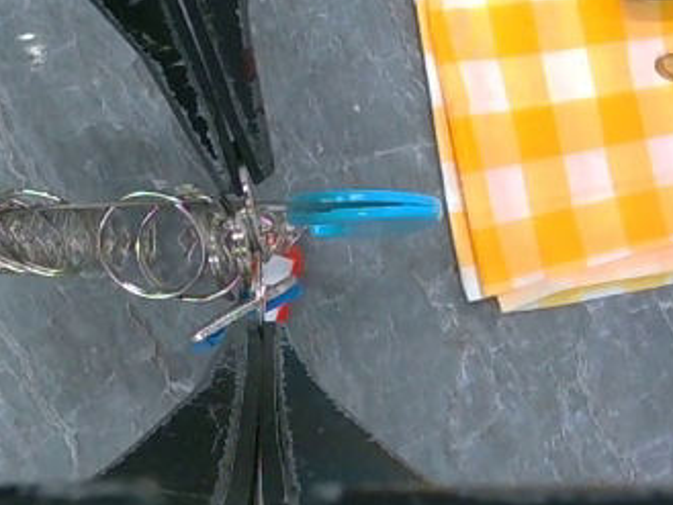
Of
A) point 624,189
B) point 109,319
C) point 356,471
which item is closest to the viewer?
point 356,471

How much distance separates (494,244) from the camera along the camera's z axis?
0.371m

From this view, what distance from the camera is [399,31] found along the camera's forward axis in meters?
0.369

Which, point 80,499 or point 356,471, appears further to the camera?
point 356,471

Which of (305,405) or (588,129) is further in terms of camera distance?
(588,129)

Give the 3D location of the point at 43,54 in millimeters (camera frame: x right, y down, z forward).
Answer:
(-118, -80, 311)

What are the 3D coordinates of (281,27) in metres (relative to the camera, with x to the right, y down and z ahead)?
(-0.025, -0.099, 0.348)

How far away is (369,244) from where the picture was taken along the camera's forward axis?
0.359m

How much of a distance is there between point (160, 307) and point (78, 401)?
0.161 feet

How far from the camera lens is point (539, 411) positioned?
38.8 centimetres

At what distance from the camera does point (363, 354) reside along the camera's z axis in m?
0.357

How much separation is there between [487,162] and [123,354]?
18.5 cm

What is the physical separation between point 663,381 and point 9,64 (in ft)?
1.125

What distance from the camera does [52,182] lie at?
1.017ft

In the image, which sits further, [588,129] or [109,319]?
[588,129]

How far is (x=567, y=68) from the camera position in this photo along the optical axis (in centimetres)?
39.6

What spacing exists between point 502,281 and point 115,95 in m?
0.187

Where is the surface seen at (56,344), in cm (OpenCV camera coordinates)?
(-11.1, 3.6, 30.9)

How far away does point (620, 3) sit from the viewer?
41.0 cm

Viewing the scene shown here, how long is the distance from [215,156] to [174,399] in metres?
0.201

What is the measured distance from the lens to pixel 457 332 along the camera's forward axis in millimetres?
374

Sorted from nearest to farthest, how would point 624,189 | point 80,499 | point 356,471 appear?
point 80,499 → point 356,471 → point 624,189

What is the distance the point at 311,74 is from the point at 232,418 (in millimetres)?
272
